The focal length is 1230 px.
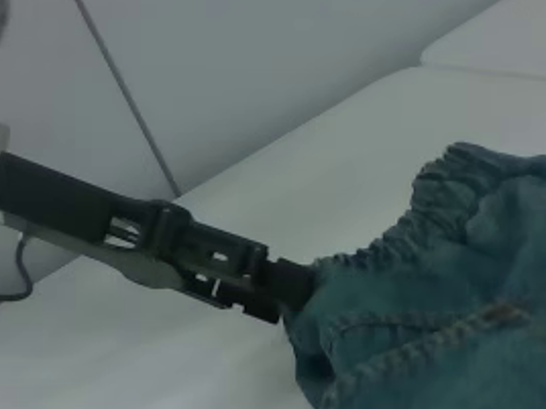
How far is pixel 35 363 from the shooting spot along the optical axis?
73.1cm

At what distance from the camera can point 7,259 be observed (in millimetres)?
839

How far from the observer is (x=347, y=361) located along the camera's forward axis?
0.538 metres

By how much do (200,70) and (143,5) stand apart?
6.1cm

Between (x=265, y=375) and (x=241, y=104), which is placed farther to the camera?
(x=241, y=104)

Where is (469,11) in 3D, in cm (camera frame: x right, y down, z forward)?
(14.4, -14.2, 92.5)

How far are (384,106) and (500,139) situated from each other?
0.489ft

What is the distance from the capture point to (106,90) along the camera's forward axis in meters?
0.830

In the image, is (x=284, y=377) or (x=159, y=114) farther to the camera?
(x=159, y=114)

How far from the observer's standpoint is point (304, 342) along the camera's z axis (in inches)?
22.28

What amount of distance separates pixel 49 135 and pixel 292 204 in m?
0.174

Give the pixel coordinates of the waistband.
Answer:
(432, 216)

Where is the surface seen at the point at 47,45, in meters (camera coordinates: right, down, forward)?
(-0.147, -0.104, 0.806)

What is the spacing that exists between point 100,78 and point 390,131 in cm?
19.6

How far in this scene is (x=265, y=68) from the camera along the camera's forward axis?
871mm

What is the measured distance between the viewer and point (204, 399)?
1.960 feet

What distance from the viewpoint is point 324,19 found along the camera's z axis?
880 mm

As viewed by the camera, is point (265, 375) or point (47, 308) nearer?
point (265, 375)
